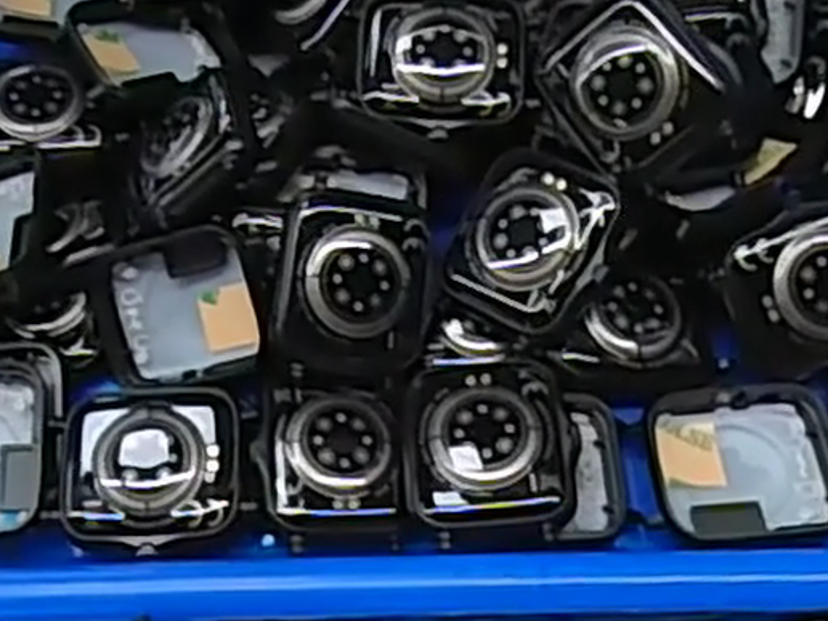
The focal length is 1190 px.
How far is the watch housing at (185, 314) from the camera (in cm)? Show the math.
Opposite edges: (100, 331), (252, 291)
Actual span ≈ 3.8 cm
Apparent span = √((252 - 100)² + (331 - 291)²) = 157 px
Distance from the camera = focal length × actual span / apparent span = 1190 × 3.8 / 157 = 28.8 cm
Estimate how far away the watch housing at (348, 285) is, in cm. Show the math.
Opposite edges: (348, 194), (349, 378)
Actual span ≈ 4.3 cm
Apparent span = √((349 - 348)² + (378 - 194)²) = 184 px
Distance from the camera = focal length × actual span / apparent span = 1190 × 4.3 / 184 = 27.8 cm
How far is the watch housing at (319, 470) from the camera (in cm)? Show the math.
Opposite edges: (255, 461), (400, 461)
Actual span ≈ 3.3 cm
Apparent span = 400 - 255 = 145 px
Distance from the camera = focal length × actual span / apparent span = 1190 × 3.3 / 145 = 27.1 cm
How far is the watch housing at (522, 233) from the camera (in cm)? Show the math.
Opposite edges: (575, 165), (500, 324)
Actual span ≈ 4.1 cm
Apparent span = √((575 - 500)² + (324 - 165)²) = 176 px
Distance from the camera = focal length × actual span / apparent span = 1190 × 4.1 / 176 = 27.7 cm
